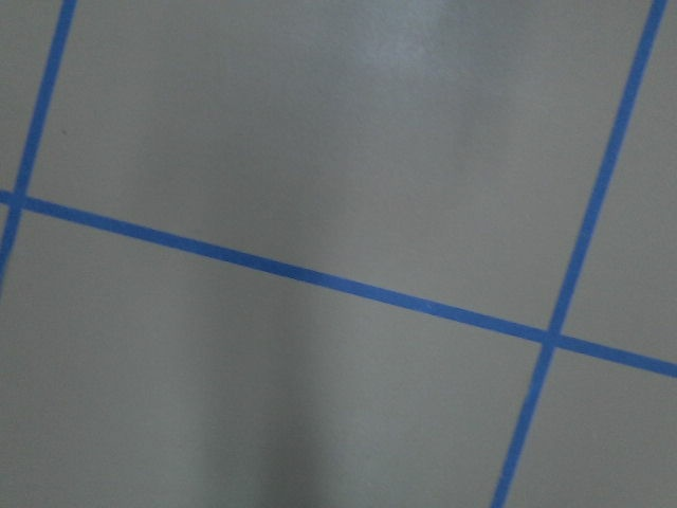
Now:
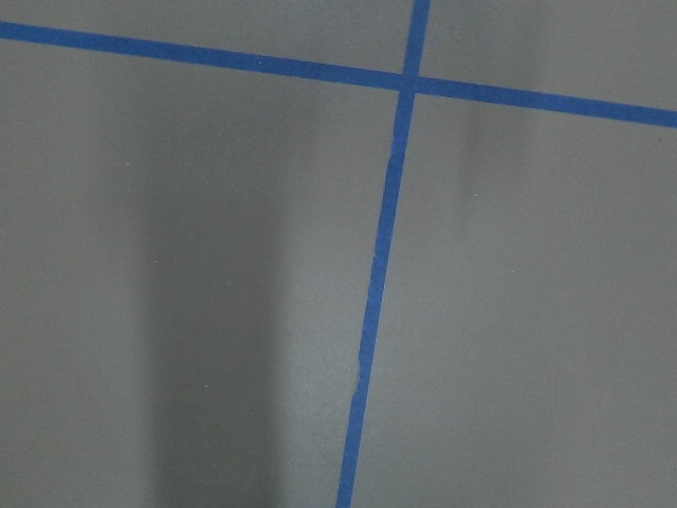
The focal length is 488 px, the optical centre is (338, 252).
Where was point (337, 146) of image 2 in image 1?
[484, 382]
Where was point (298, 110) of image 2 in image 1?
[456, 349]
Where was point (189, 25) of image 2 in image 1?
[375, 269]
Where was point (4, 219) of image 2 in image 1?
[182, 406]
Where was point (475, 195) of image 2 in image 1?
[596, 437]
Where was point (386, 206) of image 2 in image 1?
[519, 437]
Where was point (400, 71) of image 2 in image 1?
[545, 328]
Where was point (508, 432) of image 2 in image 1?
out of view
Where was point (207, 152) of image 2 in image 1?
[372, 373]
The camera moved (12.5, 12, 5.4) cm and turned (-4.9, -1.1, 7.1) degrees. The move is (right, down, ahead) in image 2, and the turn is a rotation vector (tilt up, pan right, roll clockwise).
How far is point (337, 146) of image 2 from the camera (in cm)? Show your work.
Same point in image 1: (484, 382)
Lens distortion: small
Without the rotation = (484, 382) rotated by (4.9, 1.1, -7.1) degrees = (504, 320)
Shift in y = 320 − 146 = 174 px
Pixels from centre = 320 − 252 = 68 px
Depth = (focal length × move down − pixels from centre × move ahead) ÷ shift = (488 × 12 − 68 × 5.4) ÷ 174 = (5856 − 367.2) ÷ 174 = 5488.8 ÷ 174 = 31.5 cm
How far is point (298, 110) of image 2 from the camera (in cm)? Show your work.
Same point in image 1: (456, 349)
Lens distortion: small
Without the rotation = (456, 349) rotated by (4.9, 1.1, -7.1) degrees = (473, 291)
Shift in y = 291 − 110 = 181 px
Pixels from centre = 291 − 252 = 39 px
Depth = (focal length × move down − pixels from centre × move ahead) ÷ shift = (488 × 12 − 39 × 5.4) ÷ 181 = (5856 − 210.6) ÷ 181 = 5645.4 ÷ 181 = 31.2 cm
